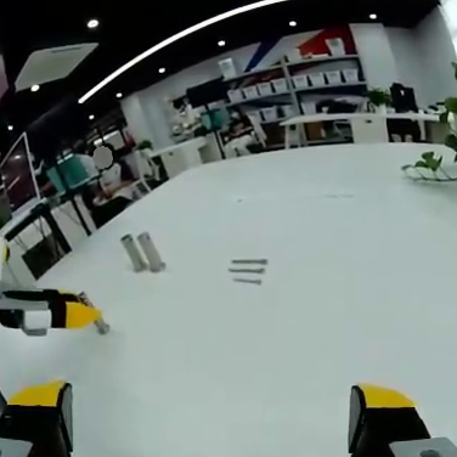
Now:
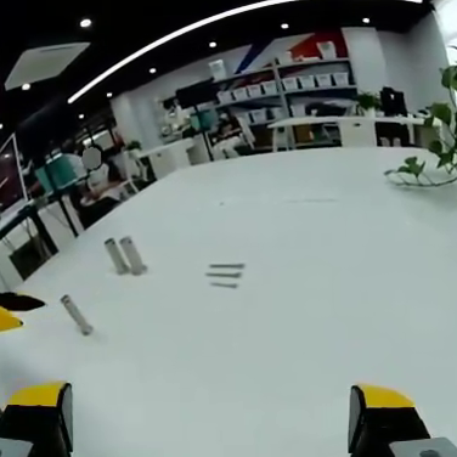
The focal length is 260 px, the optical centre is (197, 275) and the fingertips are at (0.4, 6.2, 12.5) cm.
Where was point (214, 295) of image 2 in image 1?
[235, 292]
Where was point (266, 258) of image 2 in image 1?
[285, 253]
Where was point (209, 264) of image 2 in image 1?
[231, 259]
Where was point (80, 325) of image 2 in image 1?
[97, 323]
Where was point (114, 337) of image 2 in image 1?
[132, 336]
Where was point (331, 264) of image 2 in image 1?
[353, 259]
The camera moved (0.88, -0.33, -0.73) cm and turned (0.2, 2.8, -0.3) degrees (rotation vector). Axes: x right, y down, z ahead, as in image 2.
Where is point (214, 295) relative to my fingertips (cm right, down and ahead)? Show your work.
In image 1: (235, 292)
Lens distortion: small
With the camera's turn undone = (235, 292) rotated by (-0.2, -2.8, 0.3) degrees = (222, 293)
Parallax in x = 222 - 214 = 8 px, too small to triangulate
Depth by eye: about 32.0 cm
Right of the camera = (x - centre x) * depth / focal length = (214 - 197) * 32.0 / 260 = 2.1 cm
Down from the camera = (y - centre y) * depth / focal length = (295 - 275) * 32.0 / 260 = 2.5 cm
Offset = (right, down, depth) - fingertips = (2.1, 2.5, 32.0) - (0.4, 6.2, 12.5) = (1.7, -3.7, 19.5) cm
Between the fingers? no
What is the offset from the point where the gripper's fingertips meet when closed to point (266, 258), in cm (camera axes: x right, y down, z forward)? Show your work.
In image 1: (285, 253)
Lens distortion: small
With the camera's turn undone = (285, 253) rotated by (-0.2, -2.8, 0.3) degrees = (271, 255)
Parallax in x = 271 - 266 = 5 px, too small to triangulate
Depth by eye: about 35.2 cm
Right of the camera: about 9.6 cm
Down from the camera: about -2.4 cm
Offset = (right, down, depth) - fingertips = (9.6, -2.4, 35.2) - (0.4, 6.2, 12.5) = (9.2, -8.6, 22.7) cm
Between the fingers? no
